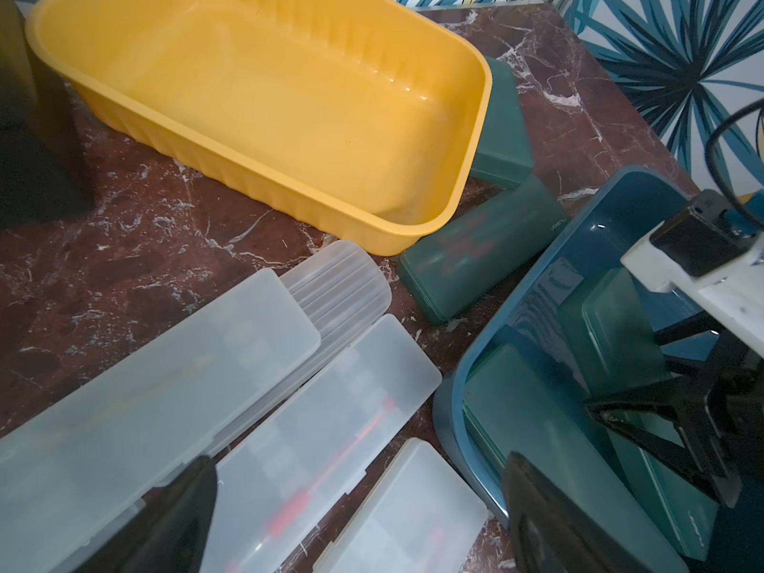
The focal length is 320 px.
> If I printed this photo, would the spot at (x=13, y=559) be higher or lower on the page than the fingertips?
Lower
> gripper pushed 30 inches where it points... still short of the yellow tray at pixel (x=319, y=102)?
No
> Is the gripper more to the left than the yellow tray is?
No
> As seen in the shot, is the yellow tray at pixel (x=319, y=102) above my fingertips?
Yes
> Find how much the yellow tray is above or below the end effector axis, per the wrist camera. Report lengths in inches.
Up: 3.8 inches
